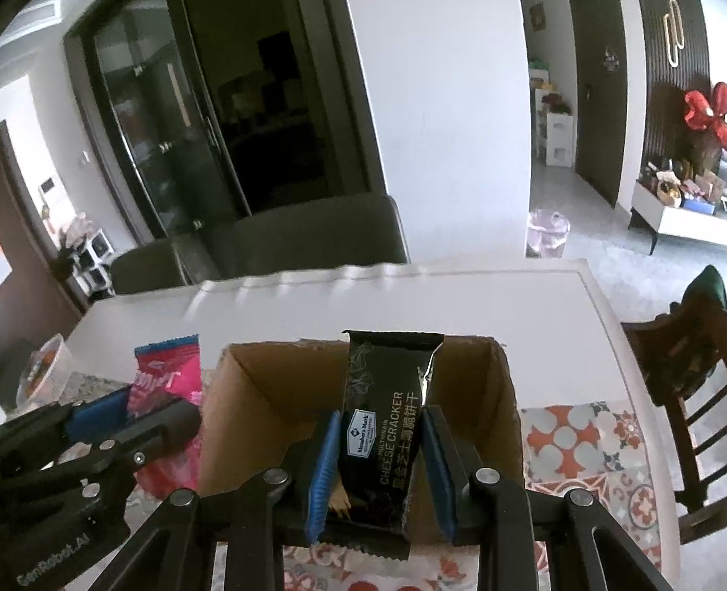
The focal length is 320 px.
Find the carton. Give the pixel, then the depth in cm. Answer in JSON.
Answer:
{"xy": [501, 413], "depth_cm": 19.9}

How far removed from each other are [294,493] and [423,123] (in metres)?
1.219

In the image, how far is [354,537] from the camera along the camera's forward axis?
0.095m

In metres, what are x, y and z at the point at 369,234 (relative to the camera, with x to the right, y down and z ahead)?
(0.011, -0.115, 0.593)

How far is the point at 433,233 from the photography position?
1.355 m

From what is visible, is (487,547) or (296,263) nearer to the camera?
(487,547)

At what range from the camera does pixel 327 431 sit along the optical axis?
96 mm

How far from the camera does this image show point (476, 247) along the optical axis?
1.365 metres

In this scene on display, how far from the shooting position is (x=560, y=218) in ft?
4.703

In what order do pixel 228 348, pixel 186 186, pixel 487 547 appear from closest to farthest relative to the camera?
pixel 487 547
pixel 228 348
pixel 186 186

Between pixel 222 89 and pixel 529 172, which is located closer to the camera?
pixel 529 172

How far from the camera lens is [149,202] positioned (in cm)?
153.4

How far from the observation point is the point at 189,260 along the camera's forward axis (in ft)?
5.961

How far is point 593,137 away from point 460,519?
10.600 ft

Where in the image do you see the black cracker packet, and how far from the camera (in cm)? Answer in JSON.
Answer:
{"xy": [384, 429], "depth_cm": 11.2}

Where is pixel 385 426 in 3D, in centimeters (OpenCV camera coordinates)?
(0.8, 4.8, 11.2)

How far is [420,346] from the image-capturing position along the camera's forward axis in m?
0.125

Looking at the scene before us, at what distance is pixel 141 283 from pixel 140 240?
1.165 m

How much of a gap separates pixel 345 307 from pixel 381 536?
425 mm
